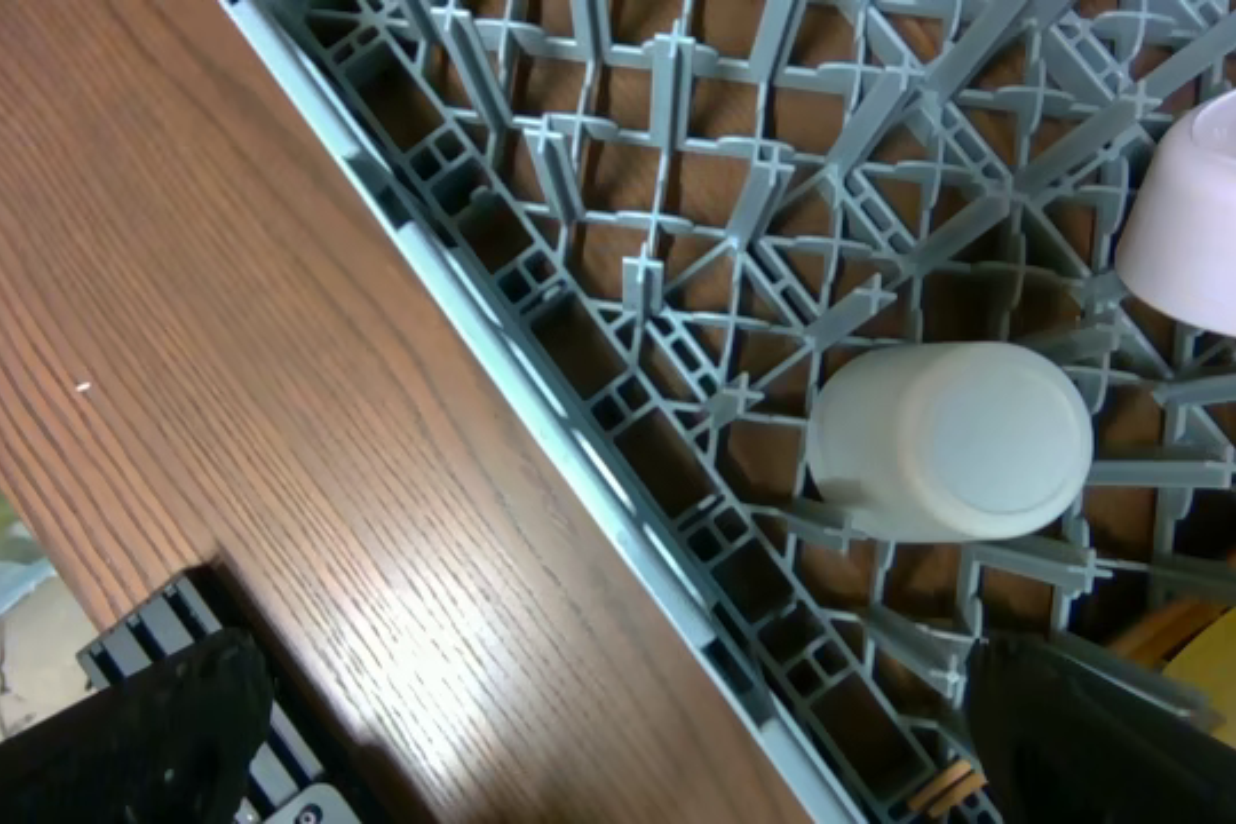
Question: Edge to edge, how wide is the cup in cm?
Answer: 5.9 centimeters

